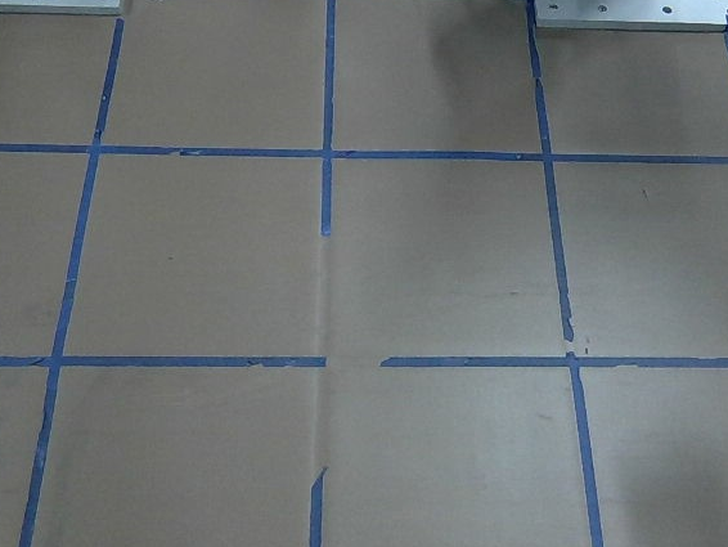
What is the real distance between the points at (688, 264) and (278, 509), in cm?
47.6
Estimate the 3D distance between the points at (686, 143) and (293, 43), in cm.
46.0
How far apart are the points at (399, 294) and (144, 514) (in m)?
0.309
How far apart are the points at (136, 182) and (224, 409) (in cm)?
27.0
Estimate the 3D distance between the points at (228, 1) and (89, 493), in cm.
58.1
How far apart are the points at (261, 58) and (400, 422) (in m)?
0.454
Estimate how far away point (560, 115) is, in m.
1.007
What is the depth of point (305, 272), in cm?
89.7
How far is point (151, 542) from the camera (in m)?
0.764
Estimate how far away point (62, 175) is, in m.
0.940
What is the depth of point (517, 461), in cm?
81.0
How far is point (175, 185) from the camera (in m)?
0.942
